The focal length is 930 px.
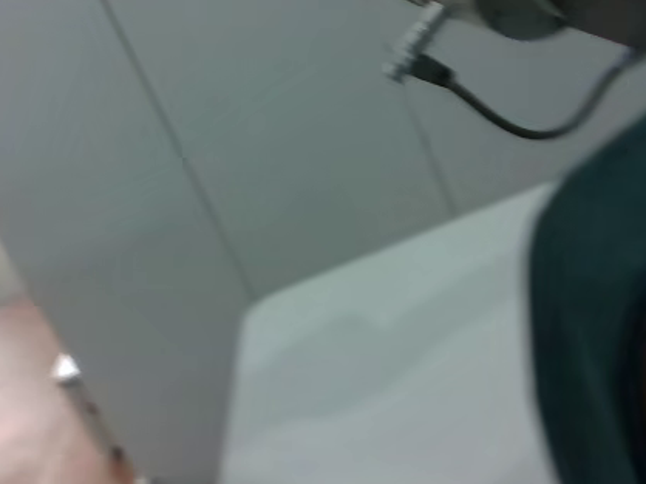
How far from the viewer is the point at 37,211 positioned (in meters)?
1.678

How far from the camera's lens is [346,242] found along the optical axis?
167.5 centimetres

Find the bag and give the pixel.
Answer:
[606,327]

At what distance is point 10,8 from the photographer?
1488 millimetres

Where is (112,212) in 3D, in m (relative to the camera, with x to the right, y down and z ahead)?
(-0.379, -0.053, 1.670)

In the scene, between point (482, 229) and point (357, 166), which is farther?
point (357, 166)

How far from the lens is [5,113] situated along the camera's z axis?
1.584m

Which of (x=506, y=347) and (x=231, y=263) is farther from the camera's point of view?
(x=231, y=263)

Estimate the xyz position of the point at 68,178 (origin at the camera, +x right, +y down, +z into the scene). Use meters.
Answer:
(-0.449, -0.112, 1.641)

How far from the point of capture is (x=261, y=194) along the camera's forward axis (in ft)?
5.361

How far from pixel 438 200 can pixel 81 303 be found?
70.4cm

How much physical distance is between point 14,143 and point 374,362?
1192 mm

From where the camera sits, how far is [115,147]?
5.267ft

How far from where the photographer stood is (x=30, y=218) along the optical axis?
1.686 m

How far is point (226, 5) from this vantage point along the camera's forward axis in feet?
4.816

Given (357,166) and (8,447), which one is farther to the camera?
(8,447)

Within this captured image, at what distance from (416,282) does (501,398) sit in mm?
170

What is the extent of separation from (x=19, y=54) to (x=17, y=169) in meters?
0.214
